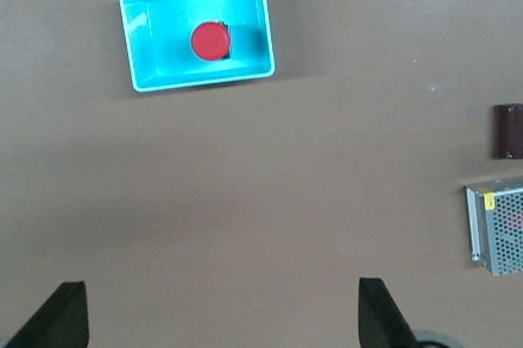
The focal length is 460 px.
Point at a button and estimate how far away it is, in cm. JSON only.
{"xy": [212, 40], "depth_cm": 45.2}
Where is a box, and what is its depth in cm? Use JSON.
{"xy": [142, 54], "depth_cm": 49.1}
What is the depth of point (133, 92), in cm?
53.9
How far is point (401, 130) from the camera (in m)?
0.542
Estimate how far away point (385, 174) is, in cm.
55.0
